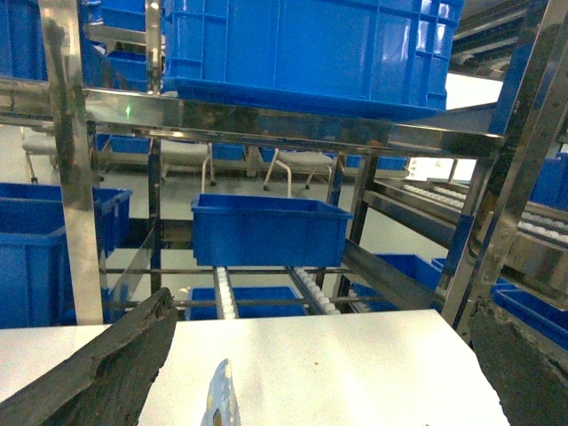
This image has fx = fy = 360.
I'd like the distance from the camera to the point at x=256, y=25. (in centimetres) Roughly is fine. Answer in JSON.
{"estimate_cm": 44}
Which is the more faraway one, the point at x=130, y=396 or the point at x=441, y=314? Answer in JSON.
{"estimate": "point at x=441, y=314"}
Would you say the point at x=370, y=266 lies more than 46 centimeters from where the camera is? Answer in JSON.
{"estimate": true}
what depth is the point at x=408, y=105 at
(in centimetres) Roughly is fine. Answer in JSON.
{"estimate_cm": 51}
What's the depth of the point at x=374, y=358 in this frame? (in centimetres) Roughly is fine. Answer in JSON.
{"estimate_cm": 55}
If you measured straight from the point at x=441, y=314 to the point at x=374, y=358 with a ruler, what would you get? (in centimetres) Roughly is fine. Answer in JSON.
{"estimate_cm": 24}
